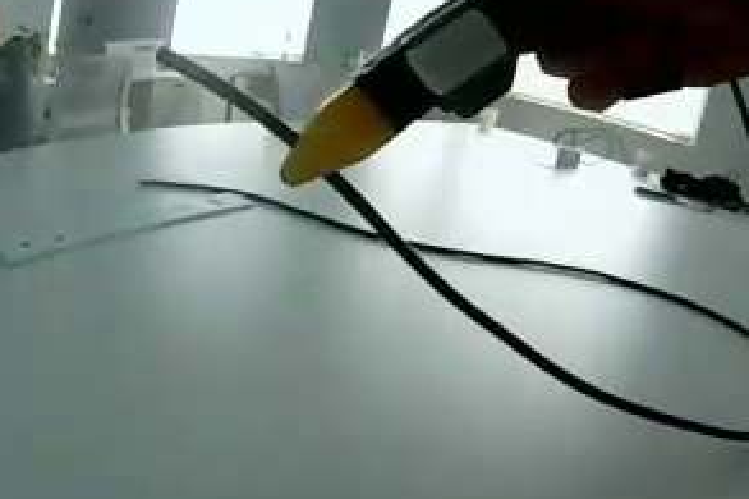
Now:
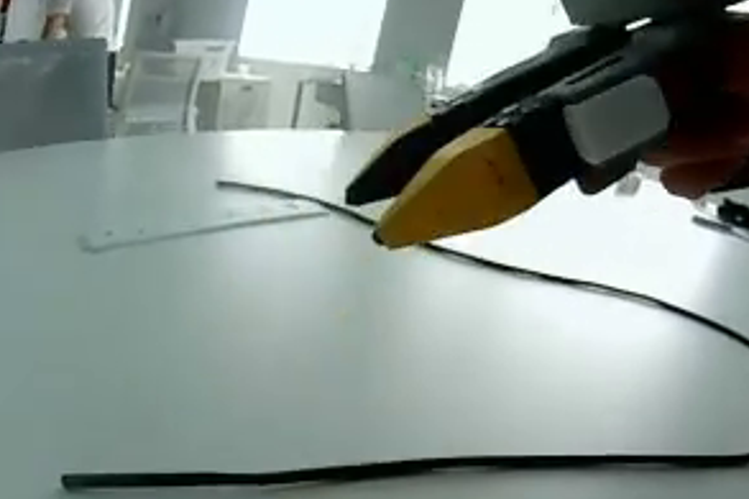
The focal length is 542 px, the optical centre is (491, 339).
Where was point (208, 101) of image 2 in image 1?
[140, 101]
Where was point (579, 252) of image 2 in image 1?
[522, 231]
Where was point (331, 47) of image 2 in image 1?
[261, 38]
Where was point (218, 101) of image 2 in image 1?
[150, 100]
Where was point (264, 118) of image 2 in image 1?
[197, 115]
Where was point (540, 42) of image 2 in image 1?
hidden
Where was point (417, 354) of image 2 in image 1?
[362, 344]
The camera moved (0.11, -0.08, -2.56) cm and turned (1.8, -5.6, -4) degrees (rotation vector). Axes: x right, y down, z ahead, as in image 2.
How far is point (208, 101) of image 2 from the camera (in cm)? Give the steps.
In image 1: (140, 101)
Lens distortion: too large to triangulate
Depth ≈ 306.2 cm
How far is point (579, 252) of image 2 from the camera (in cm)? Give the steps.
In image 1: (522, 231)
Lens distortion: small
With the camera's turn undone = (522, 231) rotated by (-1.8, 5.6, 4) degrees = (582, 252)
Shift in x = 582 − 579 = 3 px, too small to triangulate
Depth ≈ 72.3 cm
